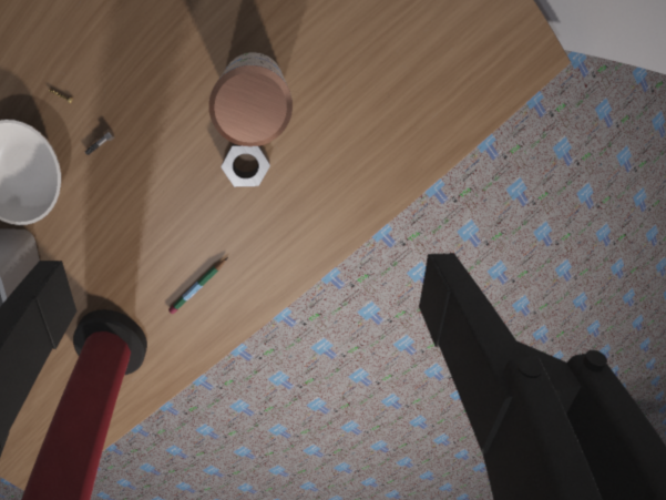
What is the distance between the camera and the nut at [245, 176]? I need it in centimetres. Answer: 41.6 centimetres
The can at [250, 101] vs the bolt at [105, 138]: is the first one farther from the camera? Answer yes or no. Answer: No
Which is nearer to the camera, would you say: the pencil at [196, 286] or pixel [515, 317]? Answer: The pencil at [196, 286]
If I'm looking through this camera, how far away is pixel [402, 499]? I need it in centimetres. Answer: 211.4 centimetres
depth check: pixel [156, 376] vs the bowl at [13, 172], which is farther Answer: Pixel [156, 376]
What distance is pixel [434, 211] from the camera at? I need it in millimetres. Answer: 1346 millimetres
